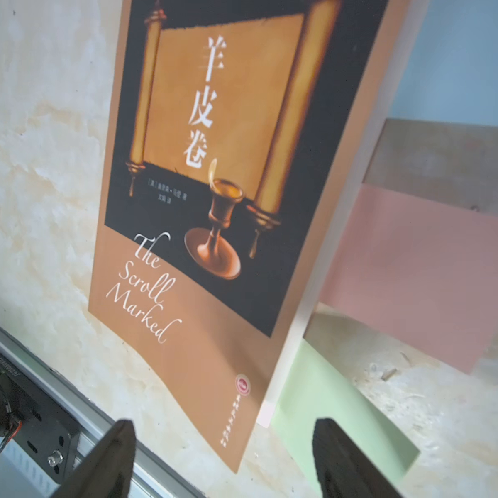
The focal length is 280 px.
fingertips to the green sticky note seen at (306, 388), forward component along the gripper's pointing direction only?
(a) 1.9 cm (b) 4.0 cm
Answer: b
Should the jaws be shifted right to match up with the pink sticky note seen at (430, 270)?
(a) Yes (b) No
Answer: a
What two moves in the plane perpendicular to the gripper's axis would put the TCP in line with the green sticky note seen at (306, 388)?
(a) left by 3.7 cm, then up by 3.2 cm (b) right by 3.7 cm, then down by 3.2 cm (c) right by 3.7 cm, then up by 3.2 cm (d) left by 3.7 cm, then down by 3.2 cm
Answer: b
